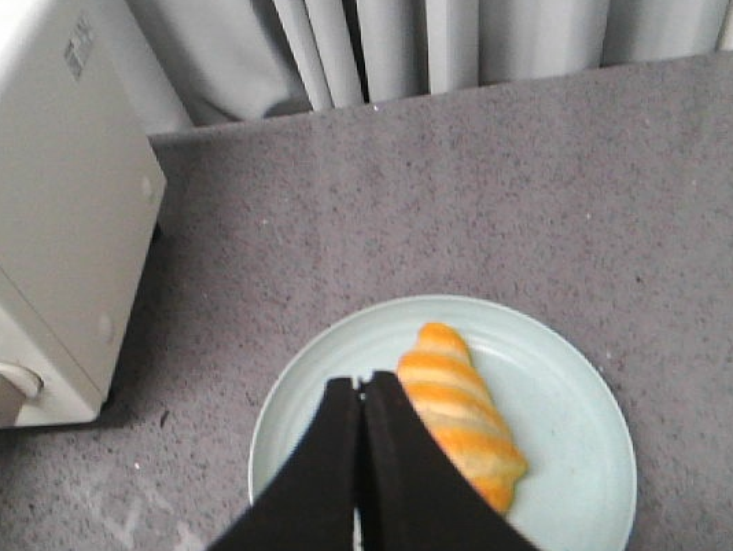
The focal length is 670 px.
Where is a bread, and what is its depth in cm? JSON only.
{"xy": [449, 393], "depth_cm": 35.9}
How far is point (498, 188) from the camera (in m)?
0.51
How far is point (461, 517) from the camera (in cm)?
7.2
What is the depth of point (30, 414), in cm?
37.6
